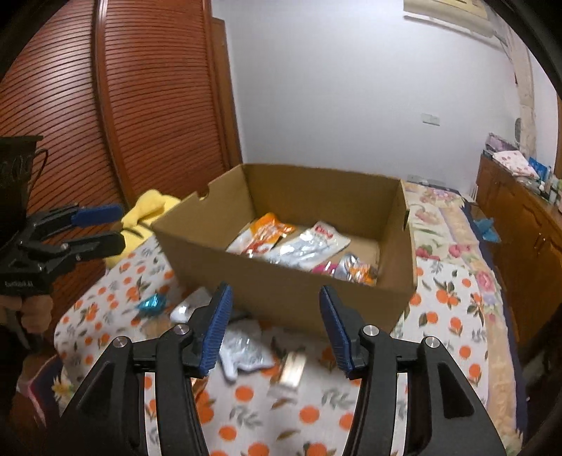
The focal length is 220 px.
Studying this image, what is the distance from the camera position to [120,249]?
13.0cm

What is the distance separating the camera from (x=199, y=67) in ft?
2.892

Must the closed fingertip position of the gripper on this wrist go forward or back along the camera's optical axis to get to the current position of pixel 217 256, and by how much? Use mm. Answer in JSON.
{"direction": "forward", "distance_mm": 79}

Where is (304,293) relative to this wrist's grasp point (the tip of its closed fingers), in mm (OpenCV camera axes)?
(25, 18, 58)

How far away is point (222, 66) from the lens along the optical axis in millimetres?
1589

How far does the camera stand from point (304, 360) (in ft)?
0.699

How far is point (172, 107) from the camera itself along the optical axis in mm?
834

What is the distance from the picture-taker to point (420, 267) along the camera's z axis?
0.303 metres

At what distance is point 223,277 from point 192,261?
0.045 meters

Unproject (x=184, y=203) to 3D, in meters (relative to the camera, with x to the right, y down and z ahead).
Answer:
(-0.136, -0.044, 0.303)

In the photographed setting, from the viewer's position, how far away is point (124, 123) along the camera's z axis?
0.633m

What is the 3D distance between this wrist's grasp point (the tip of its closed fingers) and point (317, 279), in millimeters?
50

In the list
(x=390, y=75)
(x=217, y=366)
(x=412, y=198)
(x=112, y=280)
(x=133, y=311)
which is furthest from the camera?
(x=390, y=75)

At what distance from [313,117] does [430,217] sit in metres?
1.433

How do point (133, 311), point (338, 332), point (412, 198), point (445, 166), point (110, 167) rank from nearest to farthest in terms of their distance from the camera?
1. point (338, 332)
2. point (133, 311)
3. point (110, 167)
4. point (412, 198)
5. point (445, 166)

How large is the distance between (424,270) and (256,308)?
27.7 cm

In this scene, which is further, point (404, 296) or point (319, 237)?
point (319, 237)

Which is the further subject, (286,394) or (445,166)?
(445,166)

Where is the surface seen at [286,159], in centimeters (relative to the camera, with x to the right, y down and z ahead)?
(11.5, -77.1, 219.6)

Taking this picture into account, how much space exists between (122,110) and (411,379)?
1022 mm

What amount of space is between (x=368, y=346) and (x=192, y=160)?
117.2cm

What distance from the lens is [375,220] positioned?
357mm

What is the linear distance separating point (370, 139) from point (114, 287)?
2.062 meters

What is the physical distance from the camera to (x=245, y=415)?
0.534 ft

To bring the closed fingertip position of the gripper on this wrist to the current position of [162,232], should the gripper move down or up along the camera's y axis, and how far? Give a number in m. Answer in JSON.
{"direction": "up", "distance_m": 0.037}

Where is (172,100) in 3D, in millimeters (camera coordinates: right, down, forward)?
(-495, -640, 818)

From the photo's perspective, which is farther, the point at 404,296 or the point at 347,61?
the point at 347,61
